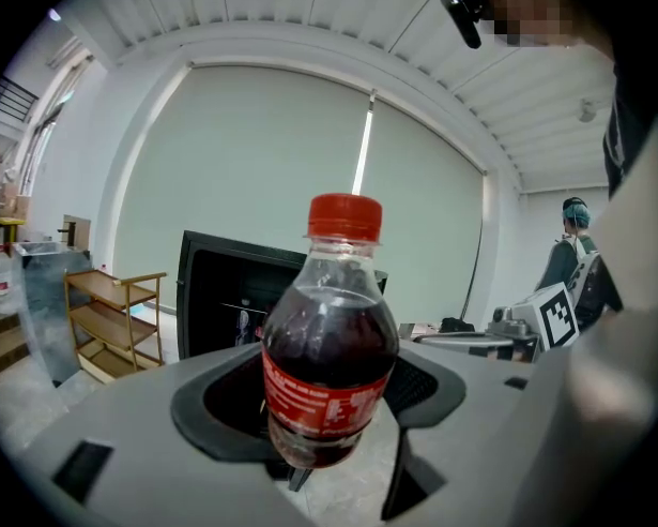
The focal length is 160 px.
I'd like the distance from the camera to the spot at pixel <411, 314>. Report lengths in inches. Digits only.
55.8

Roughly how far is the spot at pixel <351, 296> from the cola bottle located at <330, 348> in the actual scene in inches? Digits only. (Use missing if it's out of view.)
1.2

